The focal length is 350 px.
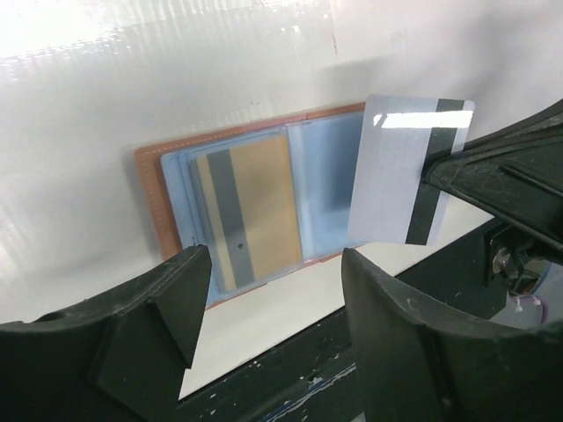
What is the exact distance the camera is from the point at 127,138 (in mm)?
166

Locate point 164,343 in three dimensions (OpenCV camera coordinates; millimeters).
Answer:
(-34, 37, 97)

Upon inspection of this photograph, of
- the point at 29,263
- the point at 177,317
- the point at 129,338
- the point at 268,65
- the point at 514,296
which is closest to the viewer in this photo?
the point at 129,338

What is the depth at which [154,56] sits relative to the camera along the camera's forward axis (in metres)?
0.16

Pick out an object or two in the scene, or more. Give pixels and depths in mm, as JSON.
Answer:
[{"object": "silver-grey card", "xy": [396, 167], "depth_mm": 184}]

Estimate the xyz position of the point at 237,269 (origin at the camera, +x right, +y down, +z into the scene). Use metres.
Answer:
(-0.030, 0.034, 0.212)

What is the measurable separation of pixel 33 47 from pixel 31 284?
0.351 ft

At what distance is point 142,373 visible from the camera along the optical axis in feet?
0.27

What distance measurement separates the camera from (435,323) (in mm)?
69

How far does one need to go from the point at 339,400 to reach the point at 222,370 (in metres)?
0.13

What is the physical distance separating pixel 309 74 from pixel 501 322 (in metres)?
0.41

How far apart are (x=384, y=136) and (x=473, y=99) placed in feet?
0.50

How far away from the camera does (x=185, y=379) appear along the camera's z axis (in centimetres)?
22.5

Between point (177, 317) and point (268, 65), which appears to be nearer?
point (177, 317)

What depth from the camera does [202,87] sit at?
176 mm

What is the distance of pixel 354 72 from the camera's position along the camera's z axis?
21.6 centimetres

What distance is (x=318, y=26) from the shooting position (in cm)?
19.6

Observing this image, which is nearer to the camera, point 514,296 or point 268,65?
point 268,65
